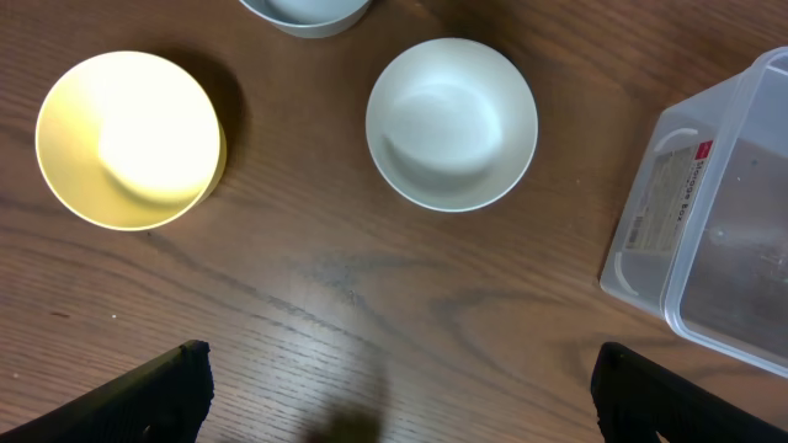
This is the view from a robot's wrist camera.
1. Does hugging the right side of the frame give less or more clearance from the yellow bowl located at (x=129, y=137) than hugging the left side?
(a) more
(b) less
a
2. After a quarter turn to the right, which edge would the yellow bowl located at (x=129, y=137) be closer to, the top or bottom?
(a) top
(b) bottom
a
